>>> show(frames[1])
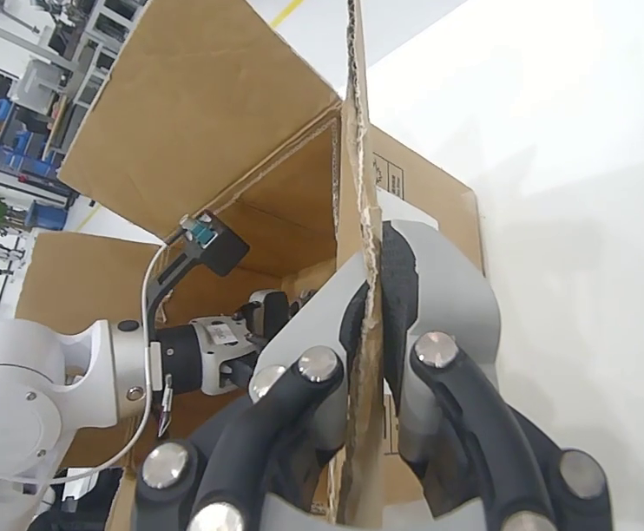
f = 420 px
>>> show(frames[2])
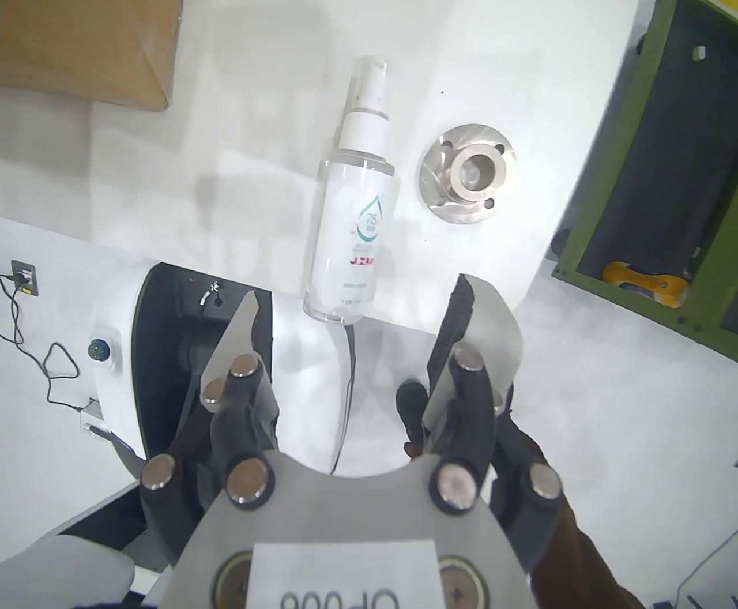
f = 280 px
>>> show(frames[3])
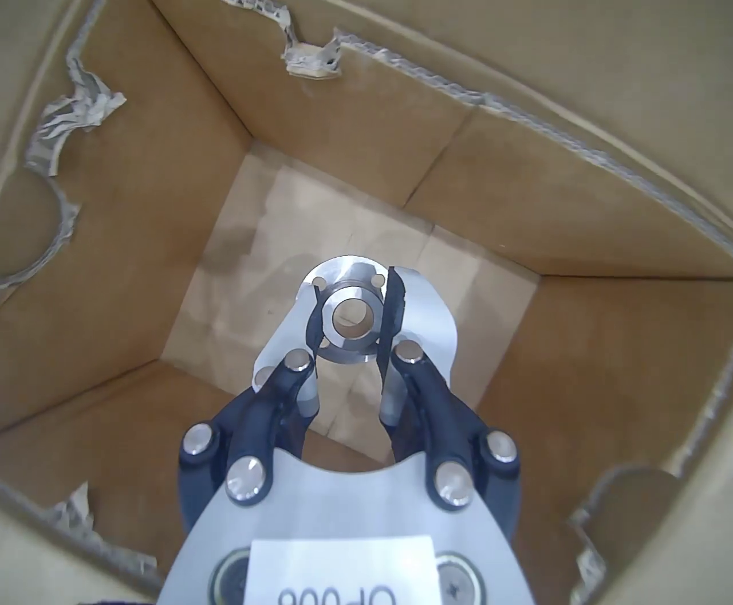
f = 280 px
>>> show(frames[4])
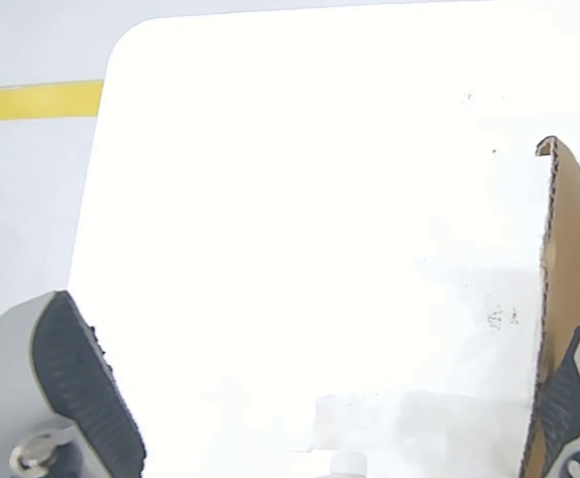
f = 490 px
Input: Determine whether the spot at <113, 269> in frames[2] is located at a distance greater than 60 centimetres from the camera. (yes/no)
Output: Yes.
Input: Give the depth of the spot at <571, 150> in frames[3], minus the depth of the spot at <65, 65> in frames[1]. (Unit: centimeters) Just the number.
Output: -444.0
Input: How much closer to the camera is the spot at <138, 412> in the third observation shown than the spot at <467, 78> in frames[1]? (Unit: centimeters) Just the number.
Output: 21.9
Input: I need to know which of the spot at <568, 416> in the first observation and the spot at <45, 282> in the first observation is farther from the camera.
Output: spot at <45, 282> in the first observation
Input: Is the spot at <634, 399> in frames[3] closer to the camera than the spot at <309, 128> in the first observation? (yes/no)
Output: Yes.
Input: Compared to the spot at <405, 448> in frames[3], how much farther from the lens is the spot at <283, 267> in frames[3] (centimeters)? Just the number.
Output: 16.5
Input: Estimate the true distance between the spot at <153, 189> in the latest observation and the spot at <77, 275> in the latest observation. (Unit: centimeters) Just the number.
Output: 11.5
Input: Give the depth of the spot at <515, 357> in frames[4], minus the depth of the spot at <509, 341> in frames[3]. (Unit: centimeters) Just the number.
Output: 10.8
